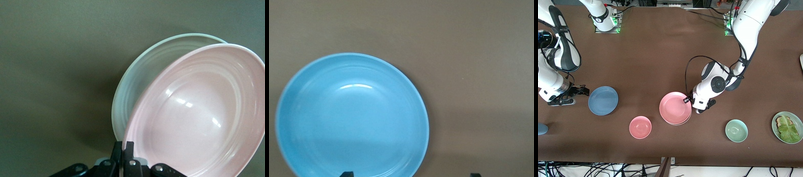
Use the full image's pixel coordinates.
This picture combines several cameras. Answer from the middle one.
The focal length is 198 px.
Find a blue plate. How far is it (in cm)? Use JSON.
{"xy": [351, 125], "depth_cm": 27.6}
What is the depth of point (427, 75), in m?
0.271
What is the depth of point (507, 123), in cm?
27.9
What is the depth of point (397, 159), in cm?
27.7
